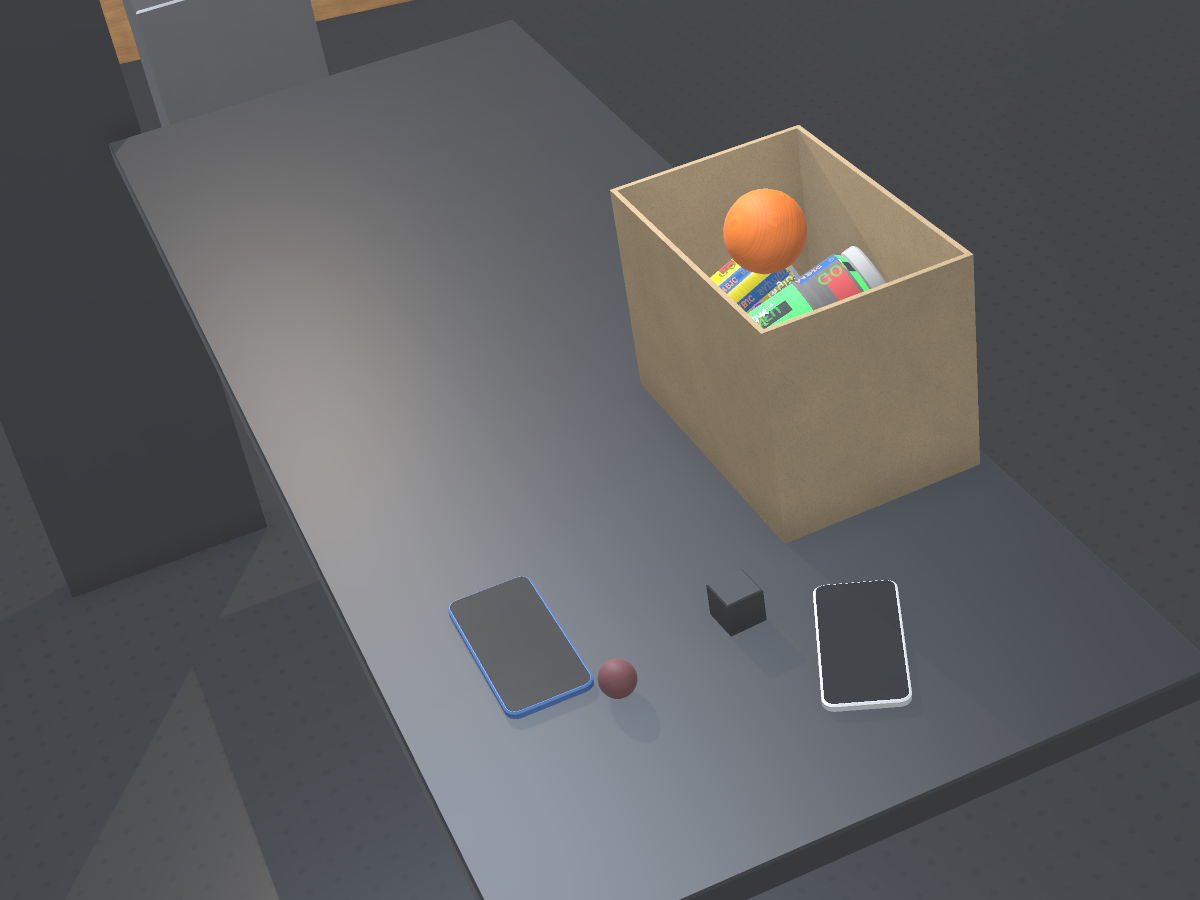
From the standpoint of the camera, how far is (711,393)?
1.68m

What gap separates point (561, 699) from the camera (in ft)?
4.99

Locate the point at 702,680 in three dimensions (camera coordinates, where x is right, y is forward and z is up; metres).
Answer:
(0.083, 1.520, -0.186)

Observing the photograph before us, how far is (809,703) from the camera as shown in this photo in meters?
1.48

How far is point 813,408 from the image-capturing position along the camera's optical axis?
157.8 cm

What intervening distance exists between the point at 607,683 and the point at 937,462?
1.254 feet

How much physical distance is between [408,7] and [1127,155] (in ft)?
6.19

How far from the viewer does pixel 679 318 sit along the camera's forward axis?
169.1cm

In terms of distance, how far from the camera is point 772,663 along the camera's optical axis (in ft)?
5.00

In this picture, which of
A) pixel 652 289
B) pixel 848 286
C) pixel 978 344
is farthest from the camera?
pixel 978 344

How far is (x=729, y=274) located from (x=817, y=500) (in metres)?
0.24

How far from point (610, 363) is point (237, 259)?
0.54 metres

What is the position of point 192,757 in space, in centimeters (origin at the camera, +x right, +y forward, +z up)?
(-55.6, 256.6, -42.0)

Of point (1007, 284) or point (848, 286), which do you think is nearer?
point (848, 286)

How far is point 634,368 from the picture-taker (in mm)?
1899

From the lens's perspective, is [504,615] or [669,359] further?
[669,359]

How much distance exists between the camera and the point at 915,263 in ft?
5.44

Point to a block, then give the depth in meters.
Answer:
(736, 602), 1.539 meters
